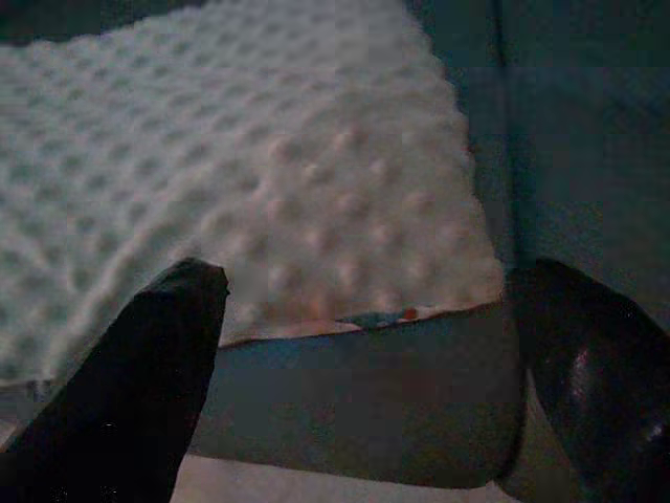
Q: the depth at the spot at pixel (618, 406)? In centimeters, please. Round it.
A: 7 cm.
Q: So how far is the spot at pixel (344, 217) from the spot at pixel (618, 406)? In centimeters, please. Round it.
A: 11 cm.
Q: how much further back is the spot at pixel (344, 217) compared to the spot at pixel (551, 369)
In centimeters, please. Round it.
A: 8 cm.
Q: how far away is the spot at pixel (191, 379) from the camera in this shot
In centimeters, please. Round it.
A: 8 cm.
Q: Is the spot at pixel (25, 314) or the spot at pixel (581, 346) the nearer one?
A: The spot at pixel (581, 346).
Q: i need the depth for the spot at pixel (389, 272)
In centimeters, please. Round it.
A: 16 cm.
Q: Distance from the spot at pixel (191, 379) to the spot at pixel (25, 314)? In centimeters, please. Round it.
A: 11 cm.
